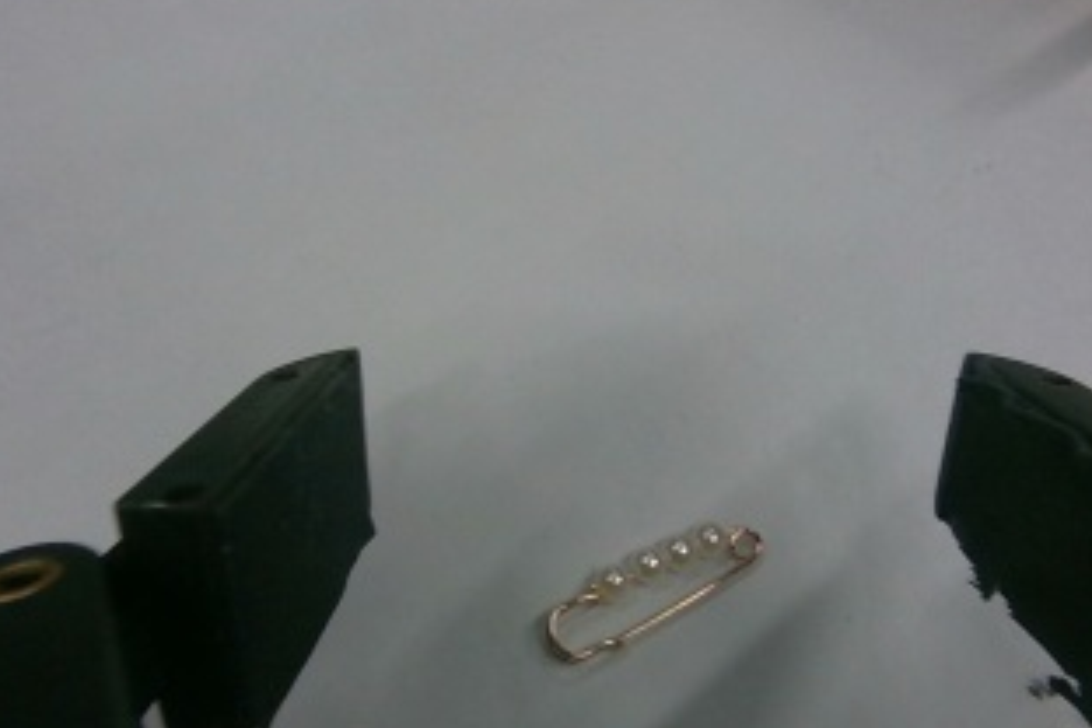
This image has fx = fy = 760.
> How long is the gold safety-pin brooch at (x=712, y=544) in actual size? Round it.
approximately 4 cm
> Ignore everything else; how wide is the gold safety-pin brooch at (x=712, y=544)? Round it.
approximately 1 cm
